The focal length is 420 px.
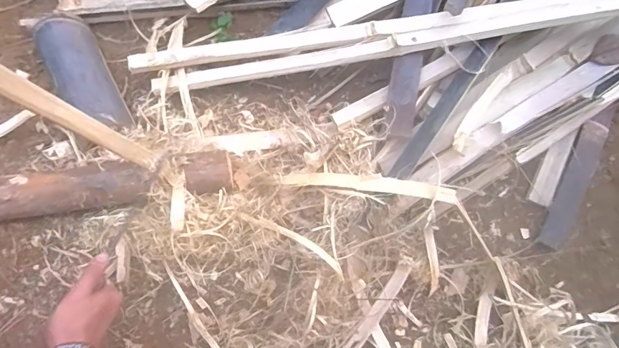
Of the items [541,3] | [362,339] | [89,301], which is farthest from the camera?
[541,3]

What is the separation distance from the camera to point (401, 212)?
65.7 cm

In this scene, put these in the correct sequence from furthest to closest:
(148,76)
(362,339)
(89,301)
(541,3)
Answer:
(148,76) > (541,3) > (362,339) > (89,301)

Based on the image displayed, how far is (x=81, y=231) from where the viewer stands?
631 millimetres

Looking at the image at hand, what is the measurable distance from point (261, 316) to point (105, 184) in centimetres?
30.1

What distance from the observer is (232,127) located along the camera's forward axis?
728 mm

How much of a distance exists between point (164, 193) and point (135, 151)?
0.274 ft

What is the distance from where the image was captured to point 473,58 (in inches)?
26.79

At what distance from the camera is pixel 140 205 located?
642 mm

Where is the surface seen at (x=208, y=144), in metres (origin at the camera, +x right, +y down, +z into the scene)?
(-0.164, -0.049, 0.688)

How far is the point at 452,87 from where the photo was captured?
2.189 feet

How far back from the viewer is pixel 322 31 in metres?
0.702

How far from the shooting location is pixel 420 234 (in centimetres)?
64.9

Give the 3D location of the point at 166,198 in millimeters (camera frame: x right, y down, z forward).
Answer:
(-210, 36, 618)

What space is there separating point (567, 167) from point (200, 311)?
0.622m

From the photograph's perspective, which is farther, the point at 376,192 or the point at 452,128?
the point at 452,128

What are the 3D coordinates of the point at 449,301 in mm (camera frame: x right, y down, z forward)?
(212, 193, 637)

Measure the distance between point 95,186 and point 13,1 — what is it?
441mm

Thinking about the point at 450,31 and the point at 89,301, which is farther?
the point at 450,31

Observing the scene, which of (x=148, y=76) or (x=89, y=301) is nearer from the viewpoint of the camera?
(x=89, y=301)

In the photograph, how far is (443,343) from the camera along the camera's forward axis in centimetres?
60.8

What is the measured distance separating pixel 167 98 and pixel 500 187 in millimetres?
579

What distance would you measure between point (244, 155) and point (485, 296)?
0.432 m
